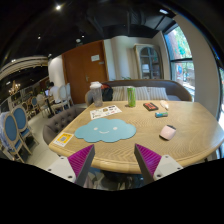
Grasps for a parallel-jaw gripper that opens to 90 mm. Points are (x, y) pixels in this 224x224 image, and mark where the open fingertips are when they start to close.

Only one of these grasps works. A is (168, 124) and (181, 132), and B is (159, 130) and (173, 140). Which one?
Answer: B

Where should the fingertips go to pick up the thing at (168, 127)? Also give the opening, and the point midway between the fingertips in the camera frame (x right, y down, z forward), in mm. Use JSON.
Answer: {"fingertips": [[158, 132], [176, 136]], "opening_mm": 89, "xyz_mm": [245, 98, 319]}

